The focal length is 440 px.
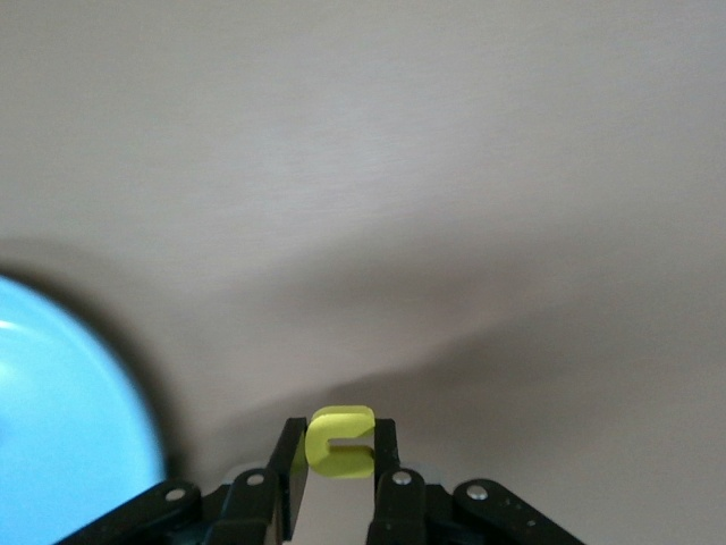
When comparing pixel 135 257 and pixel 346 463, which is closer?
pixel 346 463

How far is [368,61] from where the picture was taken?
0.184 m

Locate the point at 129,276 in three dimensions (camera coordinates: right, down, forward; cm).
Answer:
(-10.8, 0.0, 19.9)

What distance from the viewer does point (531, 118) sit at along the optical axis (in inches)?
7.32

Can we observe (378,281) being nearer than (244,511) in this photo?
No

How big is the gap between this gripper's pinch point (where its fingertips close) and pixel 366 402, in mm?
42

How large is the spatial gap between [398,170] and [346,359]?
0.287 ft

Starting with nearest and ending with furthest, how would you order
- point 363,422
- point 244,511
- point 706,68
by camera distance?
1. point 244,511
2. point 363,422
3. point 706,68

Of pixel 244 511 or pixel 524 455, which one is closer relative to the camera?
pixel 244 511

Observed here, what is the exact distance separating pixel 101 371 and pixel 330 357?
98 mm

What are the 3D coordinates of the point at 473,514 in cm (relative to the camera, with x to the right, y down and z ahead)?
(2.5, 5.5, 10.2)

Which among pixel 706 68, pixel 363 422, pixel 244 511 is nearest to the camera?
pixel 244 511

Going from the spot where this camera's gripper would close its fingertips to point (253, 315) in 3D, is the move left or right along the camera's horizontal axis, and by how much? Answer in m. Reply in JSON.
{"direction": "left", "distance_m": 0.041}

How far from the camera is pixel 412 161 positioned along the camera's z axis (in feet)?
0.622

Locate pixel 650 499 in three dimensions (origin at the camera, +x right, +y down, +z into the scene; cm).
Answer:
(13.5, 10.5, 20.7)

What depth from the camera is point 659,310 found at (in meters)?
0.196

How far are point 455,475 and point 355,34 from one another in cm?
20.3

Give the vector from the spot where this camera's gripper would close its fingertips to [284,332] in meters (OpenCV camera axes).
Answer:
(-0.027, -0.037, 0.037)

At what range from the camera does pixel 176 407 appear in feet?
0.676

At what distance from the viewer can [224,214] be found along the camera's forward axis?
0.638 ft

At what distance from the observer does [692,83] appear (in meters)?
0.182

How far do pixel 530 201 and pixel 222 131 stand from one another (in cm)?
13.7

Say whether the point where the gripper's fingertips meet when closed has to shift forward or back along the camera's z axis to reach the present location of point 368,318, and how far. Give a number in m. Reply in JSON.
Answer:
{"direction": "forward", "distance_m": 0.035}

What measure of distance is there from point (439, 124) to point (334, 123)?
0.045m

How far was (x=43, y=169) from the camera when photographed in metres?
0.194

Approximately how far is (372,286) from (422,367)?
0.044m

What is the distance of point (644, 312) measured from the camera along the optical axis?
196 mm
